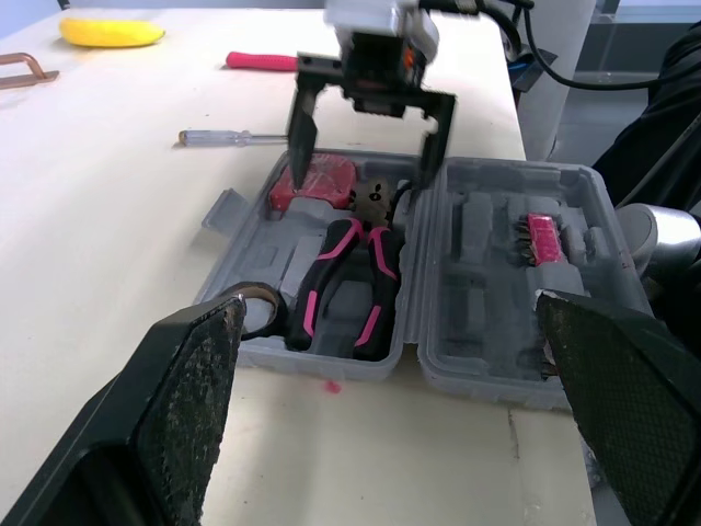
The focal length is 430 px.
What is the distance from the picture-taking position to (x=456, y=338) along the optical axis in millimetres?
233

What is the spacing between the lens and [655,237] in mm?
397

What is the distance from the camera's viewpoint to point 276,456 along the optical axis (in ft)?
0.65

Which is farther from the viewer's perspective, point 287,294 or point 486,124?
point 486,124

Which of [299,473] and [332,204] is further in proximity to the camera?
[332,204]

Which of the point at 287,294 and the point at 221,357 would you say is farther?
the point at 287,294

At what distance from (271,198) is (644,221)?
0.35 m

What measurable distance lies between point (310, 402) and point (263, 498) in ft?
0.15

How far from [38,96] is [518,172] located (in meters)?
0.55

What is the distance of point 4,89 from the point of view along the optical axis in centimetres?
53.3

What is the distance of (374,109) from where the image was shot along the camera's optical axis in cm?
30.9

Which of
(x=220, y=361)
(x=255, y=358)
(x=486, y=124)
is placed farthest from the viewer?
(x=486, y=124)

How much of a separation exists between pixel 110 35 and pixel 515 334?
2.185ft

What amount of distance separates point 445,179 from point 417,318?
12.9cm

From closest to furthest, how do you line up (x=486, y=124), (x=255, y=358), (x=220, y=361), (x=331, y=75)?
(x=220, y=361) < (x=255, y=358) < (x=331, y=75) < (x=486, y=124)

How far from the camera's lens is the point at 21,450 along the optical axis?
0.20 metres

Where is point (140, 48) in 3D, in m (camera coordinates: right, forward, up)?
(-0.308, 0.615, 0.307)

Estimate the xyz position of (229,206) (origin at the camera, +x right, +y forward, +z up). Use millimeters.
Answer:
(-86, 297, 38)

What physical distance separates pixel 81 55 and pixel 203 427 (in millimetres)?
724

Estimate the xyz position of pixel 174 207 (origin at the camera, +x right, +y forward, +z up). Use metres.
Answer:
(-0.140, 0.336, 0.042)

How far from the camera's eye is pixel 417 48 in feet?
0.93

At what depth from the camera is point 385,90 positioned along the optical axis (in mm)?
285

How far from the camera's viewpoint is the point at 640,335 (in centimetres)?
7.1
